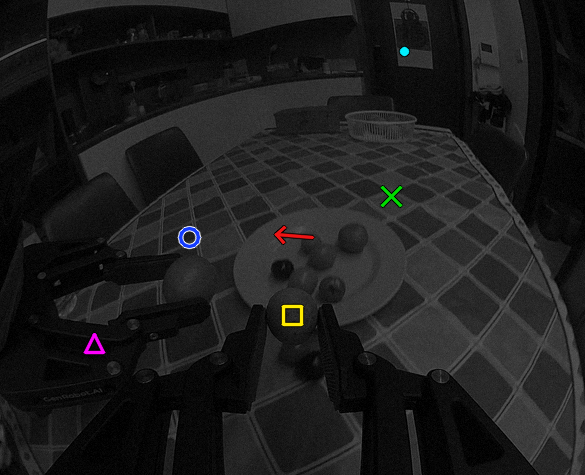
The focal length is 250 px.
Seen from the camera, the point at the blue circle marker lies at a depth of 42.9 centimeters.
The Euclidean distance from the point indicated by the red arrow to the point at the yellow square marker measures 26.1 centimeters.
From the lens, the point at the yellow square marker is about 11.1 centimeters away.
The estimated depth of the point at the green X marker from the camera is 44.4 centimeters.
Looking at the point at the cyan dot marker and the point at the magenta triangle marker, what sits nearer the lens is the point at the magenta triangle marker.
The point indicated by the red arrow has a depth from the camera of 36.7 centimeters.
